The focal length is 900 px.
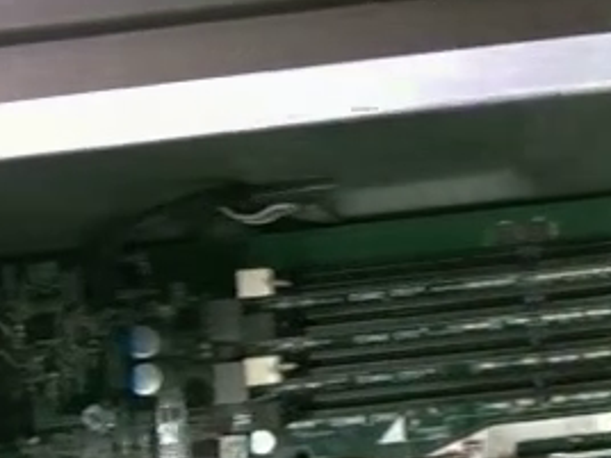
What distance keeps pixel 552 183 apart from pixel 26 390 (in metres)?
0.140

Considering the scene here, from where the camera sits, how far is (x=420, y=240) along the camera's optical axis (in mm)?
224

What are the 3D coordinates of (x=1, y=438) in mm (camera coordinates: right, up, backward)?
(-75, -53, -236)

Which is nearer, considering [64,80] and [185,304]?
[64,80]

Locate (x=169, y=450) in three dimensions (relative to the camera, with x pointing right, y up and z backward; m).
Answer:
(-0.033, -0.055, -0.230)

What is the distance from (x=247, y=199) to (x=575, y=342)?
8.6cm

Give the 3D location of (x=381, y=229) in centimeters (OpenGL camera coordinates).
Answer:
(1.9, 0.0, -22.6)

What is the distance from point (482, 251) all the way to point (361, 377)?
1.70 inches

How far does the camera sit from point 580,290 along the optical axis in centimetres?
21.6

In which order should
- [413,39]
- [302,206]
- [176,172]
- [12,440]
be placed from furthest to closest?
1. [12,440]
2. [302,206]
3. [176,172]
4. [413,39]

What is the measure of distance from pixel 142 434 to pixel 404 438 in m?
0.066

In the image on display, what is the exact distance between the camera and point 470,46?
0.077 metres

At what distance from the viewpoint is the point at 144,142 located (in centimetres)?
8.2

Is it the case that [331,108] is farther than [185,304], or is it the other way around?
[185,304]

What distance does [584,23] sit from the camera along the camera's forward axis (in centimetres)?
7.6

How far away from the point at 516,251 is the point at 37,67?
0.156 metres

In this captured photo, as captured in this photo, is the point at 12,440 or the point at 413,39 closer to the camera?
the point at 413,39

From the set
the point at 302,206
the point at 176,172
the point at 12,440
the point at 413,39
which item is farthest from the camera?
the point at 12,440

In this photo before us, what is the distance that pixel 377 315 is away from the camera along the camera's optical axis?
22.3cm

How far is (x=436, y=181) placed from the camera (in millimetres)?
199

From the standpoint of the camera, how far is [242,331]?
21.4 centimetres

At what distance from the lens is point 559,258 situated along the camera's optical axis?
0.713ft

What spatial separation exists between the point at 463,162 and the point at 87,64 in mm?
111
